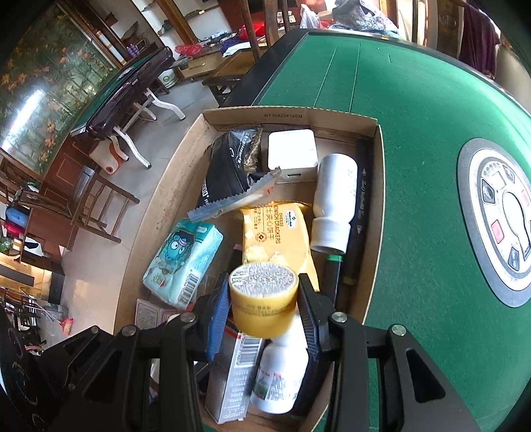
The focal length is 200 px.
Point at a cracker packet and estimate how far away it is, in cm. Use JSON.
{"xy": [275, 233], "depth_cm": 15.1}
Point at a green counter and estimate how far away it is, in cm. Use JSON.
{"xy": [415, 140], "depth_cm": 17.8}
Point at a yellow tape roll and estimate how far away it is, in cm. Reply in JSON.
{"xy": [264, 299], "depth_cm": 9.4}
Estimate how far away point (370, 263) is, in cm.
13.0
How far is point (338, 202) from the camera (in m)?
0.144
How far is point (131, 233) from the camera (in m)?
1.339
